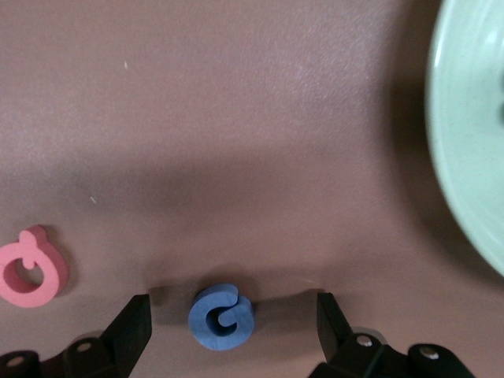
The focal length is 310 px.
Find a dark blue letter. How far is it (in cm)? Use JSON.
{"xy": [220, 316], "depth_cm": 14.5}
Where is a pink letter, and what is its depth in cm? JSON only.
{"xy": [31, 267], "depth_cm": 13.9}
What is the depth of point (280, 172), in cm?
13.7
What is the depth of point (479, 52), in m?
0.122
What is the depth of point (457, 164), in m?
0.121
